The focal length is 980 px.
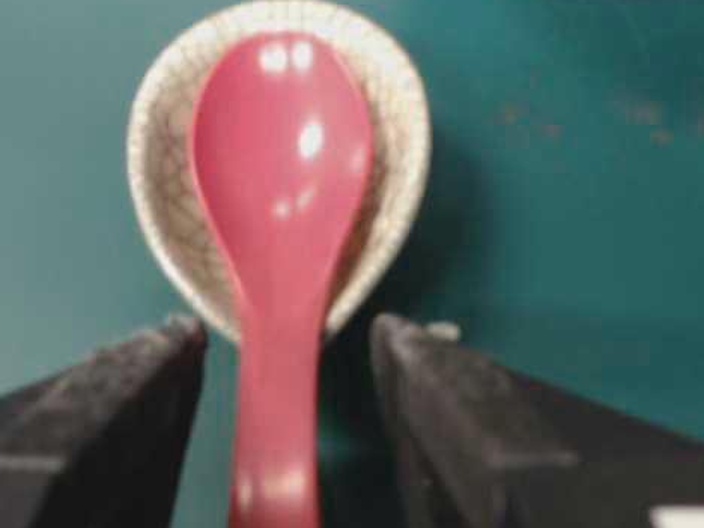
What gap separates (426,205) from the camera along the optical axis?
22.7cm

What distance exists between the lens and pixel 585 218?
0.736 feet

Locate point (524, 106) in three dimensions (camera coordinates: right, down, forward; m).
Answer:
(0.042, -0.039, 0.243)

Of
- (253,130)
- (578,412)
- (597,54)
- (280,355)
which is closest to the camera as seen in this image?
(578,412)

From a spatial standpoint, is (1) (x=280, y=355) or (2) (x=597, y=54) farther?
(2) (x=597, y=54)

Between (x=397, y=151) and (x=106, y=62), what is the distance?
92 millimetres

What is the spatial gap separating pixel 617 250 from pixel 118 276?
11.1cm

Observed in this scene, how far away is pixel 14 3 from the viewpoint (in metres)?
0.268

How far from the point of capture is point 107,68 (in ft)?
0.831

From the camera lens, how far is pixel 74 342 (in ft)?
0.684

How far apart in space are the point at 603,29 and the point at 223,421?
0.143 meters

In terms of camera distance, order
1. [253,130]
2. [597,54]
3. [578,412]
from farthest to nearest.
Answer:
1. [597,54]
2. [253,130]
3. [578,412]

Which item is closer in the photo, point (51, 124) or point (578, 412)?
point (578, 412)

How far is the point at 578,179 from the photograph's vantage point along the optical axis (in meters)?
0.231

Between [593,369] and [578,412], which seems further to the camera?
[593,369]

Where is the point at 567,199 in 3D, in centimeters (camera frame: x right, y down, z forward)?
(4.9, -1.5, 22.8)

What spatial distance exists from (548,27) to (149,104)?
0.110m

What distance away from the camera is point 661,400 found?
19.9 cm

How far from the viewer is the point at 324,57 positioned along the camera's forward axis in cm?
21.3

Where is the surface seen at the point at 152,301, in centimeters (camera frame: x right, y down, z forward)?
(-4.4, 0.8, 21.4)

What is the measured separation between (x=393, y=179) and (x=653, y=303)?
62 mm

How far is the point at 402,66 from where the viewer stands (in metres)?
0.208

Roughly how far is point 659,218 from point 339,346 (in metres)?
0.079
